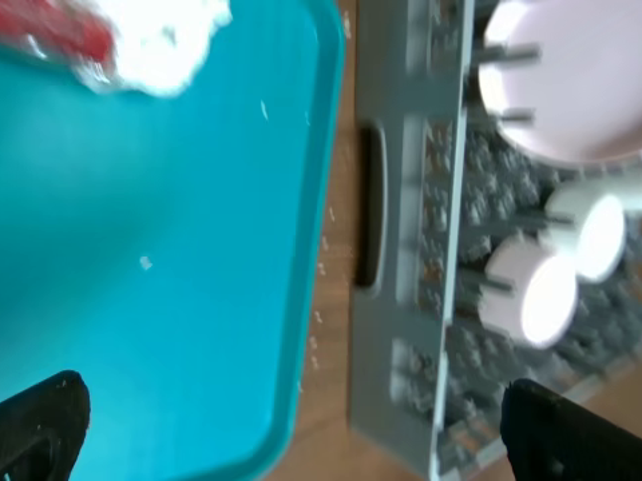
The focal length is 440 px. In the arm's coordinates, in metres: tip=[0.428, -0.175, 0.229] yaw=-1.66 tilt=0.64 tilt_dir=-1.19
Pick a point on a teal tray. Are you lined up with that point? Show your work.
Teal tray: at (95, 222)
Where the gripper would land, going straight down: (99, 238)
Offset right in the picture: about -0.002 m
Offset up in the picture: about 0.011 m
Picture right, in the arm's axes = (cos(yaw), sin(yaw)) = (cos(-1.66), sin(-1.66)) = (-0.089, -0.996)
Picture up, in the arm's axes = (-sin(yaw), cos(yaw)) = (0.996, -0.089)
Move = offset right * picture right + offset up * picture up = -0.002 * (-0.089, -0.996) + 0.011 * (0.996, -0.089) = (0.011, 0.001) m
Goal = tip + move = (0.428, -0.175) + (0.011, 0.001) = (0.439, -0.174) m
Length of the move = sqrt(0.011^2 + 0.001^2) = 0.011 m
Lined up (within 0.02 m)? 0.011 < 0.02, so yes
